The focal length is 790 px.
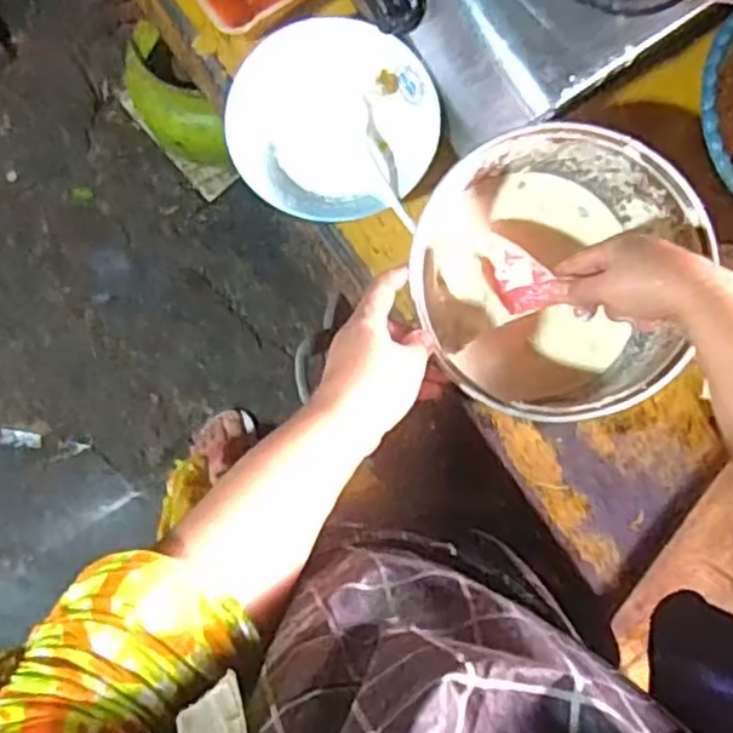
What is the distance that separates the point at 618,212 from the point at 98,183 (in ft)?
3.059

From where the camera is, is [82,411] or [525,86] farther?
[82,411]

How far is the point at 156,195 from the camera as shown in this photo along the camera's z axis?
1.282m

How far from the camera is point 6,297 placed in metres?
1.255

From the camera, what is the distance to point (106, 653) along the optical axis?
34.8cm

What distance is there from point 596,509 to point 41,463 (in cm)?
91.4

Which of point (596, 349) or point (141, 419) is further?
point (141, 419)

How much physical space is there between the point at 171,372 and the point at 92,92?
1.595 ft

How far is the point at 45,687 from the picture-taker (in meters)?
0.340

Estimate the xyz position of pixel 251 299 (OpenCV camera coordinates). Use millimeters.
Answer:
(-190, -112, 1280)

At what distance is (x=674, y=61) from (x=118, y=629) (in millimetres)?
596

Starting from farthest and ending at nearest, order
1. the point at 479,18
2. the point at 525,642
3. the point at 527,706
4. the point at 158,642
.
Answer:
the point at 479,18 > the point at 158,642 > the point at 525,642 > the point at 527,706

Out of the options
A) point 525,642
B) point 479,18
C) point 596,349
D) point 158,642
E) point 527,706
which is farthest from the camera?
point 596,349

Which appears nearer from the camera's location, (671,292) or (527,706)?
(527,706)

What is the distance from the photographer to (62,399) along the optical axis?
1.255 meters

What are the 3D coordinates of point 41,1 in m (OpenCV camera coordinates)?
(-0.555, -0.623, 1.282)

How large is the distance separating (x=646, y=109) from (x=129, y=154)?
0.893 meters

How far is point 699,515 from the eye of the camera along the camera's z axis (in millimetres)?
638

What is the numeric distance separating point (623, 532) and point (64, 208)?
1.025m

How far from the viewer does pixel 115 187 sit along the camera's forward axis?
1.273 meters

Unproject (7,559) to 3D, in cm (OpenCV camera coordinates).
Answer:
(-55.6, 29.6, 122.3)

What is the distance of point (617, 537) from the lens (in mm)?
648

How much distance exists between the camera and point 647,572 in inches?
25.46
